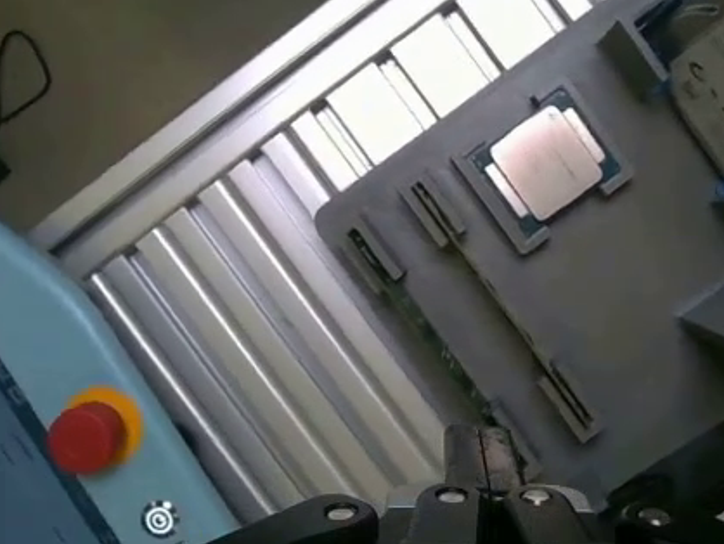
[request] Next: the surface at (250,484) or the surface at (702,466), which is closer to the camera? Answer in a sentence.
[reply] The surface at (702,466) is closer to the camera.
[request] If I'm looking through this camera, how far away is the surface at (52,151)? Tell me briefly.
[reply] Roughly 1240 mm.
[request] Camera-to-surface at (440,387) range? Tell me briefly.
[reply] Looks like 342 mm.
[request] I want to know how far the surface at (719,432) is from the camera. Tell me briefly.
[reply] 285 mm.
